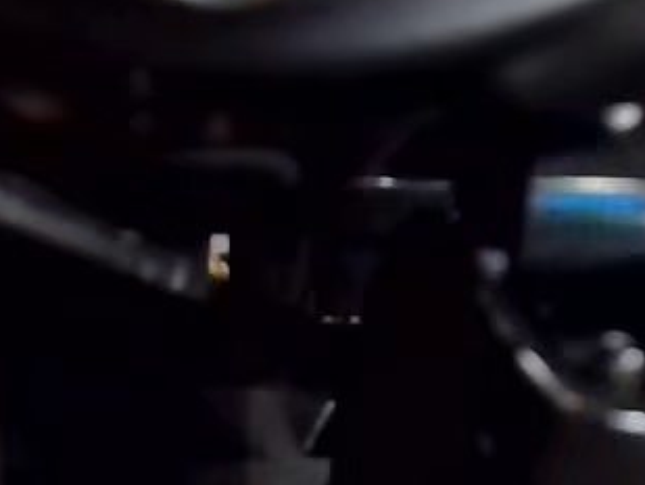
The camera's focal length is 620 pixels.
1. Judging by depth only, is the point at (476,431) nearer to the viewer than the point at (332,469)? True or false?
True.
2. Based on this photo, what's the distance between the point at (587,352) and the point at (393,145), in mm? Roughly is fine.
24
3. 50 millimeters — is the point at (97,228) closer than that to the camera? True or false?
False.
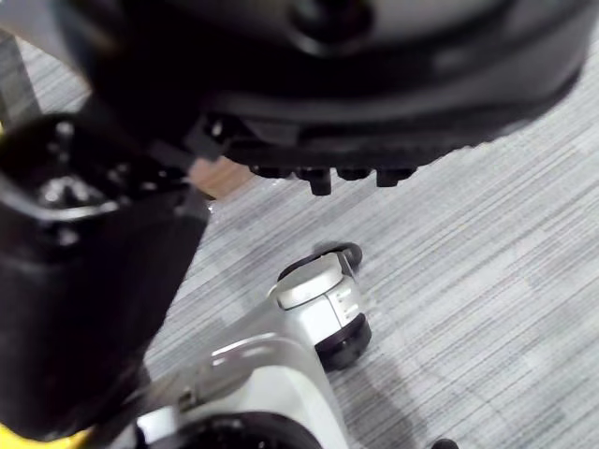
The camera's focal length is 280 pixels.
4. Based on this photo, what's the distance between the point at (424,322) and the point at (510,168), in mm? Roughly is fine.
391
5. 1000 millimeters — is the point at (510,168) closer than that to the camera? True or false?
True.
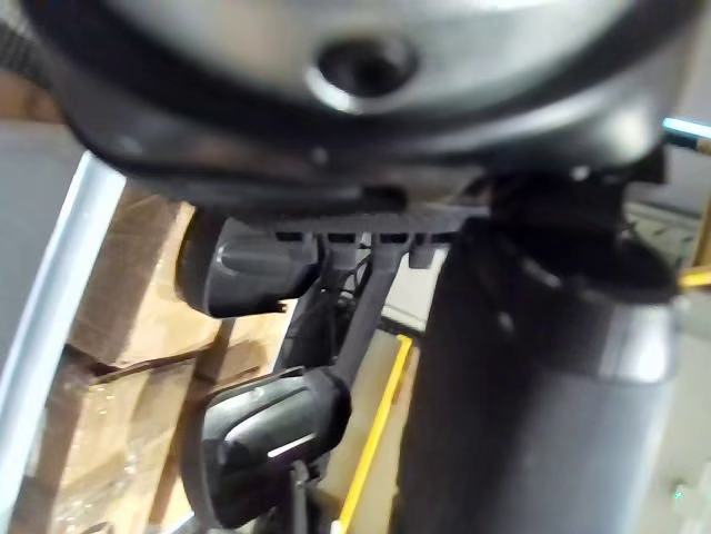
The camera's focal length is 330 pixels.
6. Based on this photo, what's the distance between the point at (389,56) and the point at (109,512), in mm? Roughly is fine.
584
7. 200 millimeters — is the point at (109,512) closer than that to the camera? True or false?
False.
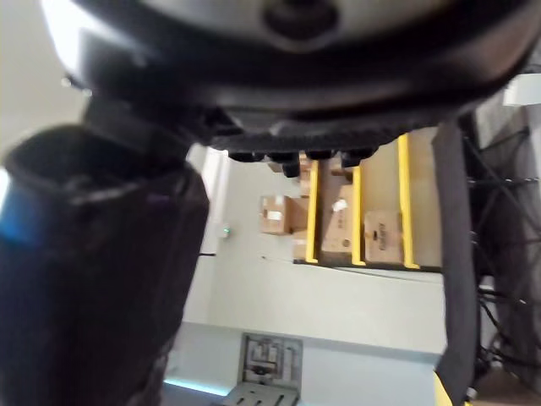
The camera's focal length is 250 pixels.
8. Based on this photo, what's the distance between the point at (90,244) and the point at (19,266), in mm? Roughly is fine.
13
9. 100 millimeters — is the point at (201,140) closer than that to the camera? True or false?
True.
